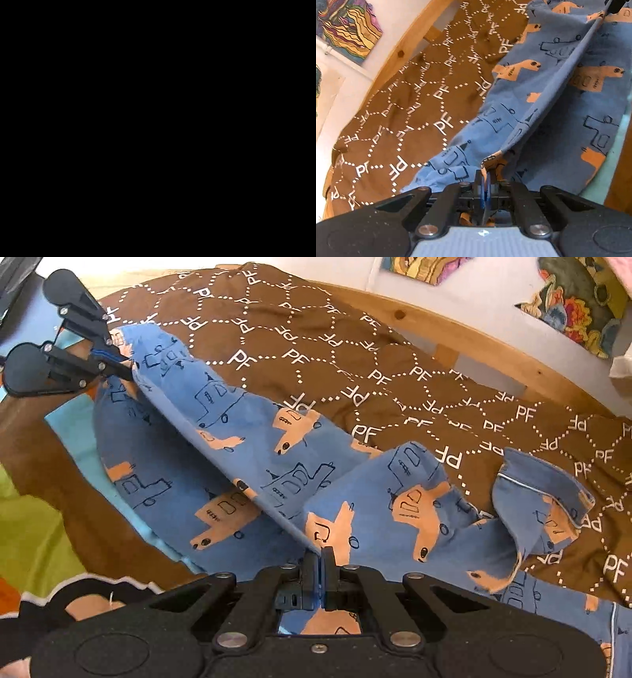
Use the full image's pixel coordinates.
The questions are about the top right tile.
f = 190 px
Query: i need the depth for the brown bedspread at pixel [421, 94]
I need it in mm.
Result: about 397 mm
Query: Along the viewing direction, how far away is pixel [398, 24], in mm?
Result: about 527 mm
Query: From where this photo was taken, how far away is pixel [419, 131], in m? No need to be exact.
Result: about 0.31 m
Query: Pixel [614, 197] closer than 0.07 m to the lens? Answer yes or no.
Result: no
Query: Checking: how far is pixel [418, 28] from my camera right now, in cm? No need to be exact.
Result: about 51 cm
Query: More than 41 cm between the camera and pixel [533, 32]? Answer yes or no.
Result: no
